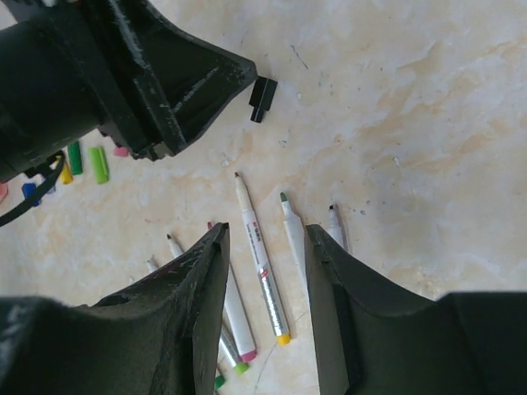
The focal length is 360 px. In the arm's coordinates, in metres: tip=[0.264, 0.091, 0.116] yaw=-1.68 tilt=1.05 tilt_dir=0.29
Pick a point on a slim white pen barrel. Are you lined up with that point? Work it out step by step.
Slim white pen barrel: pixel (233, 305)
Where the gripper would land if lowered straight down: (360, 219)
Gap right in the picture ~ -0.102 m
Gap up in the picture ~ -0.071 m
Picture right, in the arm's axes = (cos(yaw), sin(yaw)) = (cos(-1.68), sin(-1.68)) = (-0.109, -0.994)
Picture up, in the arm's axes = (-sin(yaw), cos(yaw)) = (0.994, -0.109)
Move = gap right * picture right + gap up * picture up = -0.102 * (-0.109, -0.994) + (-0.071) * (0.994, -0.109) = (-0.059, 0.109) m
Goal = tip + move = (0.264, 0.091) + (-0.059, 0.109) = (0.205, 0.200) m
Distance to move = sqrt((-0.059)**2 + 0.109**2) = 0.124 m
Lined up (within 0.02 m)? 0.124 >= 0.02, so no
